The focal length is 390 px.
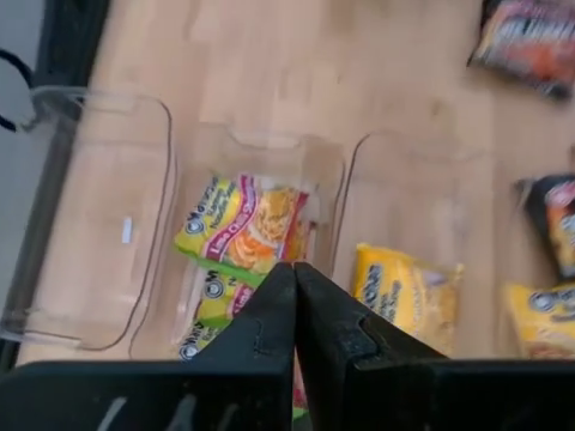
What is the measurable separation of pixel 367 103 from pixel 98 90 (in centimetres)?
35.8

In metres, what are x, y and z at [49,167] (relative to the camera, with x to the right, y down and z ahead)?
(-0.298, -0.061, 0.463)

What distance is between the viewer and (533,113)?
0.521 meters

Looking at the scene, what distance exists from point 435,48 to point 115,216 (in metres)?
0.475

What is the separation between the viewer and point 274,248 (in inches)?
15.27

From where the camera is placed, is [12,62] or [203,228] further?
[12,62]

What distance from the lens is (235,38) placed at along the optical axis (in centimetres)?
53.1

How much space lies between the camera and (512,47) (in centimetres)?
51.0

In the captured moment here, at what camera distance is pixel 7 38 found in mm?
1457

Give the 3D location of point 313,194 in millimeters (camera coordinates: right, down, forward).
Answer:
(31, -26, 483)

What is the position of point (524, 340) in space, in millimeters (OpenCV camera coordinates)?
(252, 134, 431)

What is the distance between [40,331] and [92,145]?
0.777 feet

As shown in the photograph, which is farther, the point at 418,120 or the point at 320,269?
the point at 418,120

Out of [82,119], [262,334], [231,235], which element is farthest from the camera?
[82,119]

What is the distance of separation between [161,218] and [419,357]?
1.456ft

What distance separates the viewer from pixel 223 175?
48.3 centimetres

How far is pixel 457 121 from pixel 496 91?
7.0 cm

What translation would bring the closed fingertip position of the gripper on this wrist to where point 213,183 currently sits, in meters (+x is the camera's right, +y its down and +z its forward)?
(-0.085, -0.056, 0.322)

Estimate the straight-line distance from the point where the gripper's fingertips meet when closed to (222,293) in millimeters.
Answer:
304

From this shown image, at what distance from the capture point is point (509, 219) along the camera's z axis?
484 mm

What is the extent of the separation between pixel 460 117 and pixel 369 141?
4.84 inches

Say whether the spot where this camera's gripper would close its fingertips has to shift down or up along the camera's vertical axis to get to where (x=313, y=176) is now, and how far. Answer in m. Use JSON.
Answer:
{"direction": "up", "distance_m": 0.069}

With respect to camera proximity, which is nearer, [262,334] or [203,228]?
[262,334]

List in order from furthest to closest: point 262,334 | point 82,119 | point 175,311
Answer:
point 82,119 > point 175,311 > point 262,334

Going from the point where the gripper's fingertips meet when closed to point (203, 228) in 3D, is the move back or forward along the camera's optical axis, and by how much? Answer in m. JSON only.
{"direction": "forward", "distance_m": 0.282}

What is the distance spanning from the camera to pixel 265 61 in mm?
524

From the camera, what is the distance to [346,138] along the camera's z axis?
0.503 metres
